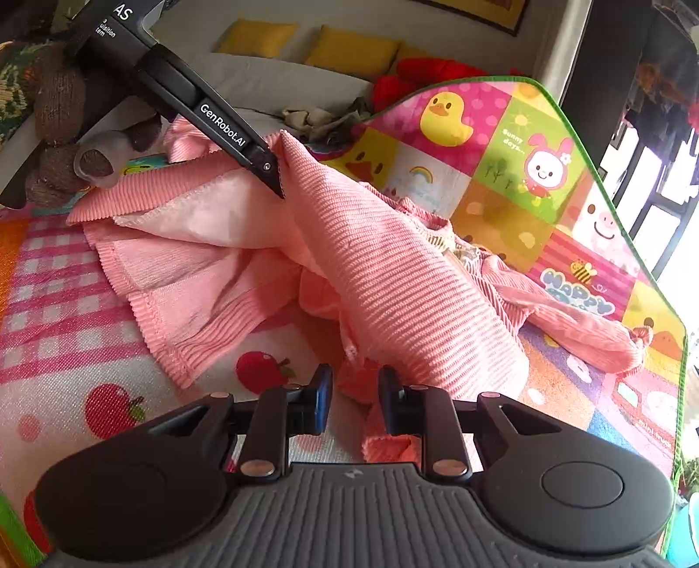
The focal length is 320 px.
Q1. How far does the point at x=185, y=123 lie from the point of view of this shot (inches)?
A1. 13.5 in

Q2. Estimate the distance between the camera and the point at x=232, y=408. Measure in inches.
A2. 3.3 in

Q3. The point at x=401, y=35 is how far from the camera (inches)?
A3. 44.9 in

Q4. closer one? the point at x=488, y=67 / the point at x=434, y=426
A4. the point at x=434, y=426

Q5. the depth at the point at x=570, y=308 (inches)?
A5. 11.1 in

